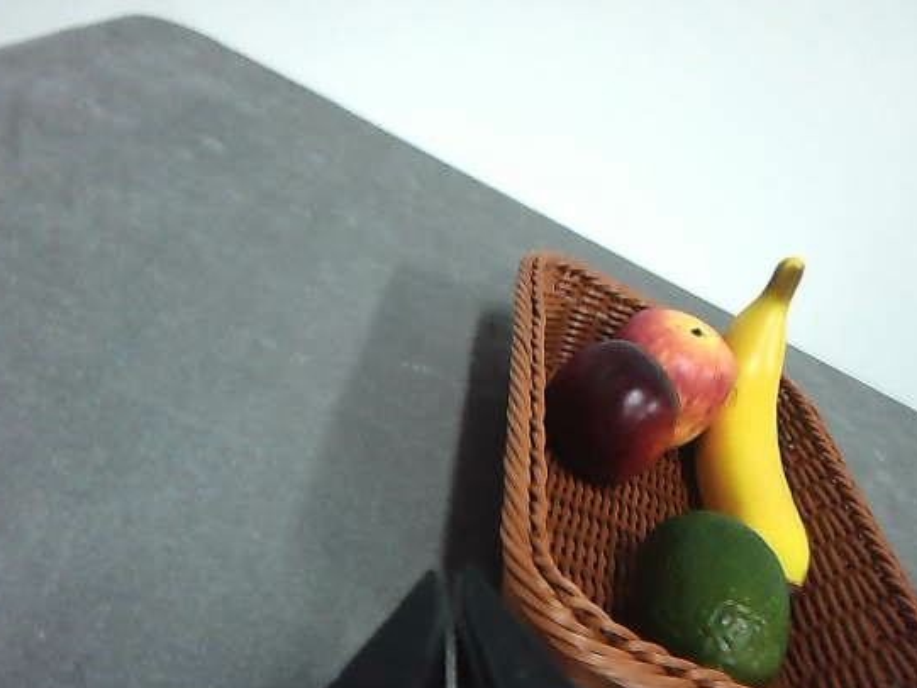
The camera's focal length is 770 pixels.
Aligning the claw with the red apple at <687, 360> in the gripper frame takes 11.8 cm right and 4.3 cm down.
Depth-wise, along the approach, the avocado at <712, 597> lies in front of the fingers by 12.4 cm.
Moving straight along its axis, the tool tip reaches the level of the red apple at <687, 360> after 26.8 cm.
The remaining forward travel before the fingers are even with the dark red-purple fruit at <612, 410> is 21.8 cm.
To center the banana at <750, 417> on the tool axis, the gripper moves 15.6 cm right and 7.6 cm down.
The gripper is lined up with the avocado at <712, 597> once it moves 9.0 cm right and 8.5 cm down.
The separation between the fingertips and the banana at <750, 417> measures 32.5 cm.
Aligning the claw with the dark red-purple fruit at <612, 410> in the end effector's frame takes 7.1 cm right and 5.1 cm down.
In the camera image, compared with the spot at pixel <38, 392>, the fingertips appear lower.
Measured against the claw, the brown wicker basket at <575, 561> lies right.
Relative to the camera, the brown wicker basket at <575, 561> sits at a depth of 32.4 cm.
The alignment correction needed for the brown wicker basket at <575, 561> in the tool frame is 5.1 cm right and 10.3 cm down.
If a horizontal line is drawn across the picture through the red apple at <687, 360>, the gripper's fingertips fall below it.
